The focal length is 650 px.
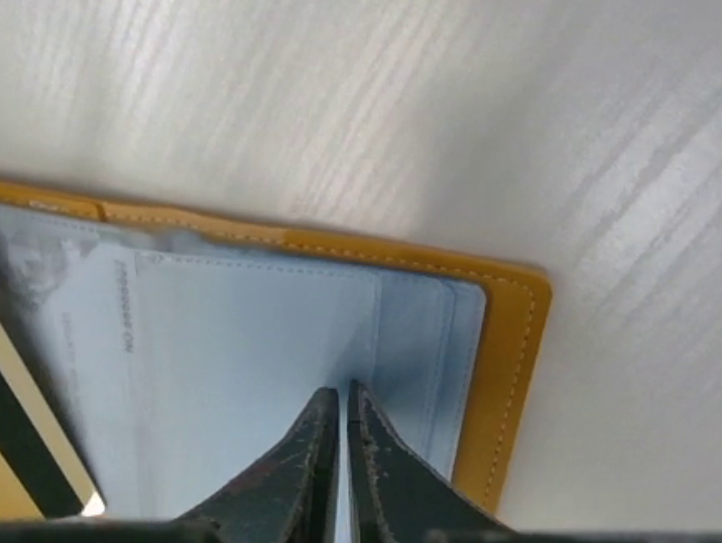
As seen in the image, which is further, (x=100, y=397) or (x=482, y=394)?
(x=100, y=397)

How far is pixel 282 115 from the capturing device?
13.4 centimetres

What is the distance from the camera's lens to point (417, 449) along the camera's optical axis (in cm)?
15.0

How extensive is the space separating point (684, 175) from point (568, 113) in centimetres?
2.4

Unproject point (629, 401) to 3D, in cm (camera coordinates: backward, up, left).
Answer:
(-14.0, -2.8, -5.9)

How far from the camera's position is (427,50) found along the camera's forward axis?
12.3cm

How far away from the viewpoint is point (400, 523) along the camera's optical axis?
0.07 metres

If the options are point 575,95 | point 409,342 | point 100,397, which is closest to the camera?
point 575,95

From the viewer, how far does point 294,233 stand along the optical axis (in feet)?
0.46

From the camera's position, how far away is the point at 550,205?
12.8cm

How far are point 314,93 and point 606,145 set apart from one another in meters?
0.06

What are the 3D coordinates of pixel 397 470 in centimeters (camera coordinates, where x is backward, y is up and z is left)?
(-9.3, -2.9, -0.5)

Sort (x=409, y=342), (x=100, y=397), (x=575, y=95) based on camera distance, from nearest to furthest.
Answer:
(x=575, y=95) < (x=409, y=342) < (x=100, y=397)

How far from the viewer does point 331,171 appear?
136 millimetres

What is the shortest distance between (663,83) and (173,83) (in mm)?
94

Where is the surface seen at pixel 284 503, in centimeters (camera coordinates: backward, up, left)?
(-8.1, -3.0, 1.0)

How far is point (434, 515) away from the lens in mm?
77

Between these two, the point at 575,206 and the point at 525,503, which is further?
the point at 525,503

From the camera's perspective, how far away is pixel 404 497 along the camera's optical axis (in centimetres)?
8.3

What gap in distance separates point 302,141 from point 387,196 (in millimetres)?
21

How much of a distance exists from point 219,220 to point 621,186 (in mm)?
83

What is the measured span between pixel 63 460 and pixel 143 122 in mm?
95

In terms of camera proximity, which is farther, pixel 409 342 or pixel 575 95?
pixel 409 342
